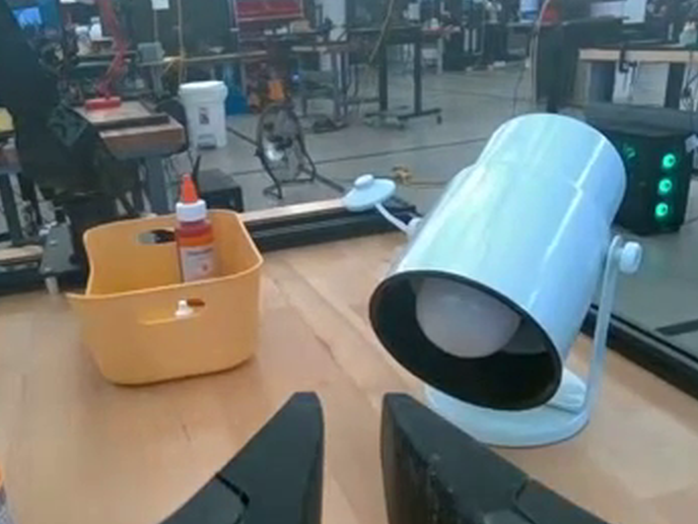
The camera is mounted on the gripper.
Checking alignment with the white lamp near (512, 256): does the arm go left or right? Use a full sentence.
Relative to the end effector, the white lamp near (512, 256) falls on the right.
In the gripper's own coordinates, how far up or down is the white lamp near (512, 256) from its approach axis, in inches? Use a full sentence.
The gripper's vertical error to the white lamp near (512, 256), expressed in its own frame, is 1.3 inches down.
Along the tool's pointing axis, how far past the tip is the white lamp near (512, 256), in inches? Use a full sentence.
In the gripper's forward direction, the gap from the tips to the white lamp near (512, 256) measures 8.7 inches.
